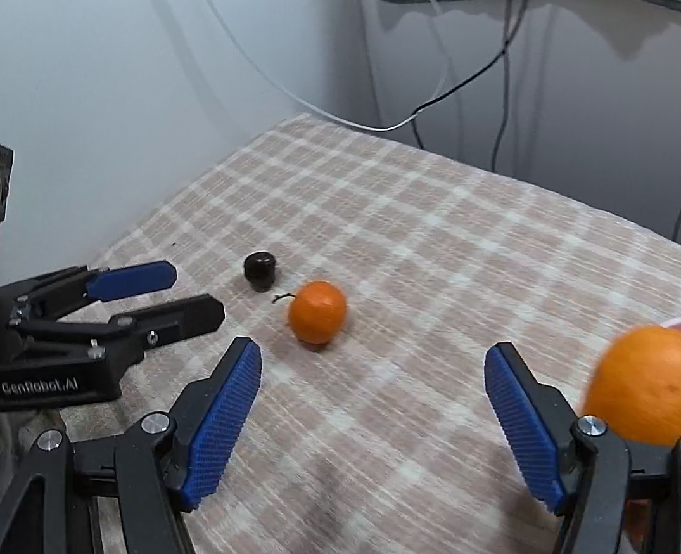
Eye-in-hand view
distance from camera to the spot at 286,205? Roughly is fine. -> 0.34 metres
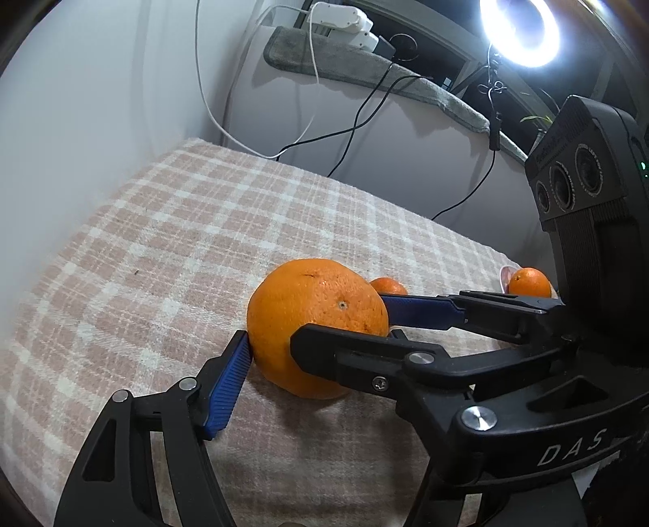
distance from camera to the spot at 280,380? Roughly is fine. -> 0.10 metres
